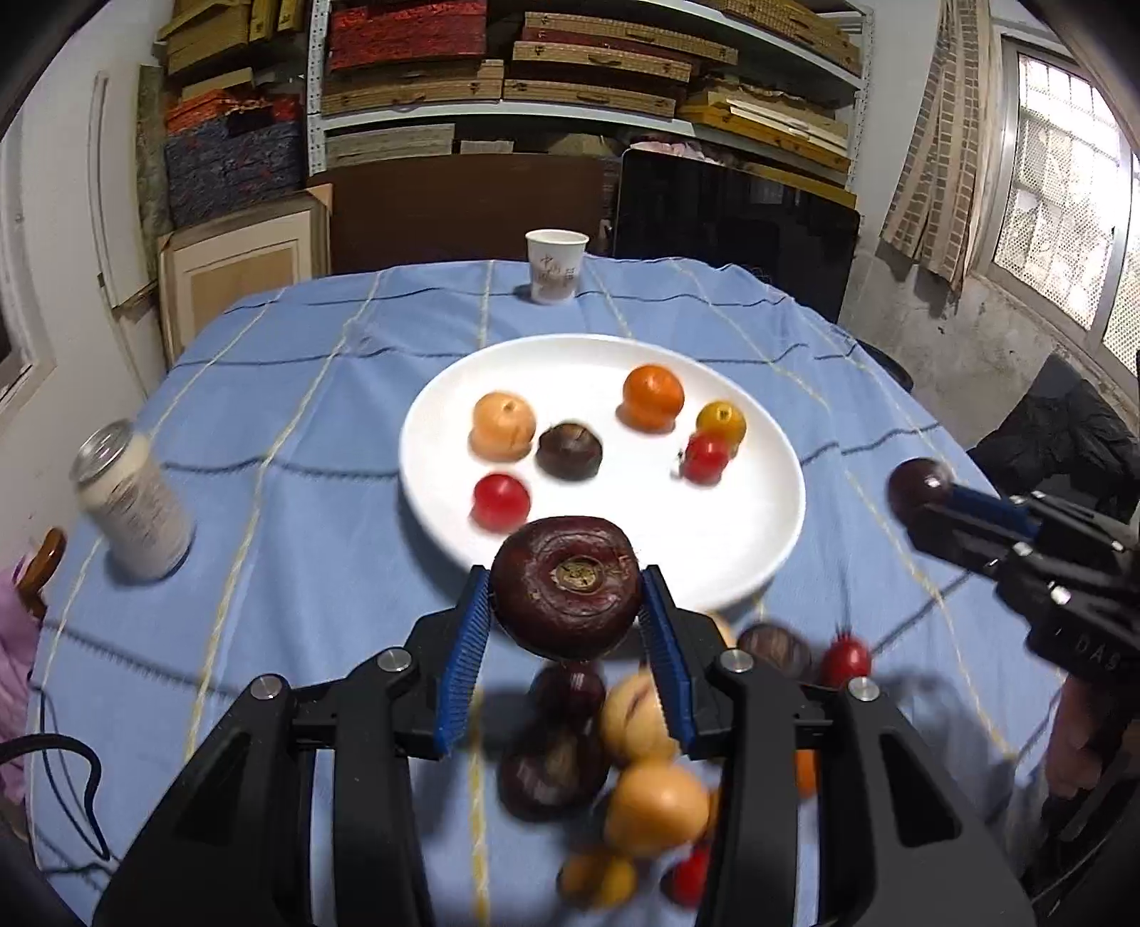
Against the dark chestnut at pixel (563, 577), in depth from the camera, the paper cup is farther.
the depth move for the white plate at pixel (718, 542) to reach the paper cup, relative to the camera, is farther
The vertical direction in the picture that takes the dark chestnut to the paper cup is up.
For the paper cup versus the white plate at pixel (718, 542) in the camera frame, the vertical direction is up.
